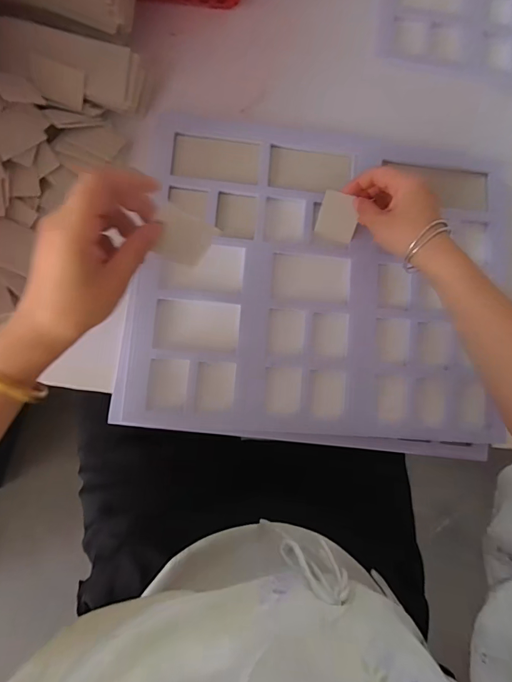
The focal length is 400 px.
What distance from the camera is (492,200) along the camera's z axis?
19.44 inches

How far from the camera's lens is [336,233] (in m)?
0.456

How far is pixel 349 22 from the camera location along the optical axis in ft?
1.626

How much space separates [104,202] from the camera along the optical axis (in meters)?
0.267

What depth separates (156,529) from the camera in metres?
0.450

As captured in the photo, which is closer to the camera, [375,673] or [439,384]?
[375,673]

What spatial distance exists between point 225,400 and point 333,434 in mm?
127

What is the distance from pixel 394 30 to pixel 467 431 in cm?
50.7

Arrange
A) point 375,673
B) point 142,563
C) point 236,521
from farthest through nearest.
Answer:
point 236,521
point 142,563
point 375,673

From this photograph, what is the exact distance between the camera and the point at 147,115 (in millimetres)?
469

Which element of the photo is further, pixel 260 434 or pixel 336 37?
pixel 336 37

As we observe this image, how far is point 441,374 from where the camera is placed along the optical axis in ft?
1.518

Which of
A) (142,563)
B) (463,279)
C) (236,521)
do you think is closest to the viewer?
(463,279)

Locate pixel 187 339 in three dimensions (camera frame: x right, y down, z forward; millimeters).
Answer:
(-74, -2, 442)

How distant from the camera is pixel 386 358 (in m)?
0.460

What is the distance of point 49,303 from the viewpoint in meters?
0.269

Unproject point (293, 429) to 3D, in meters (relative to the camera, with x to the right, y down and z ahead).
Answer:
(0.041, 0.098, 0.447)

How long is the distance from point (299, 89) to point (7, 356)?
0.449 metres

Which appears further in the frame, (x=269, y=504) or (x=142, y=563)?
(x=269, y=504)

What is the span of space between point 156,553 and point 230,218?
373 mm

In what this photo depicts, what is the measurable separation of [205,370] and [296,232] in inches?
7.43

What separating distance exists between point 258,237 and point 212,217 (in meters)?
0.057

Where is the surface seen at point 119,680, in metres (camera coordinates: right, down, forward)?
(-0.075, 0.186, 0.229)
